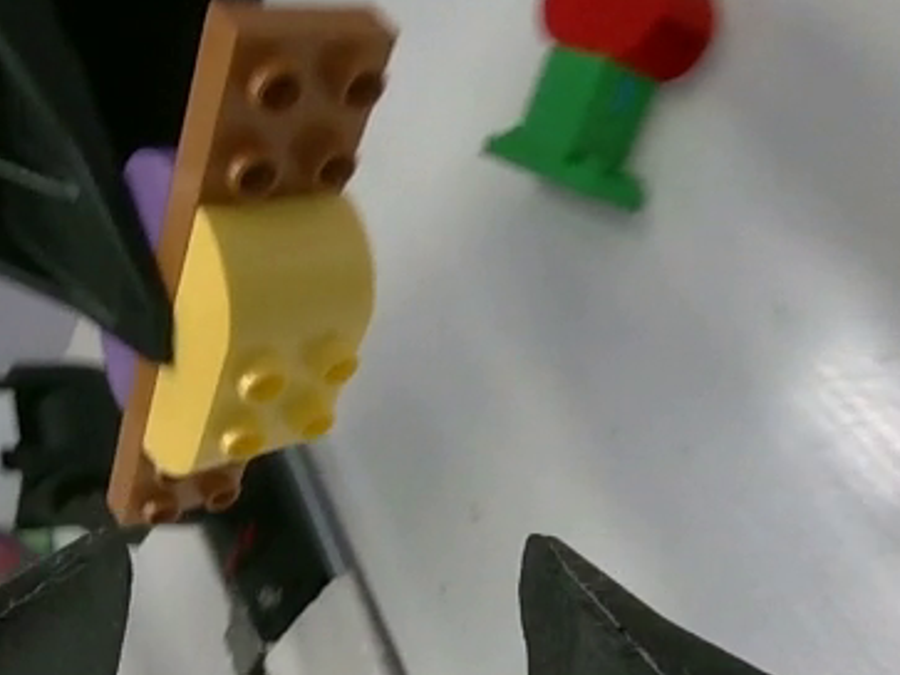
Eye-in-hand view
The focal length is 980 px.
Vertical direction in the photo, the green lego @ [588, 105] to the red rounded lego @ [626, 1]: up.
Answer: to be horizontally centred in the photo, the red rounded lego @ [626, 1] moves left.
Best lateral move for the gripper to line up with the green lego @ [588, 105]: right.
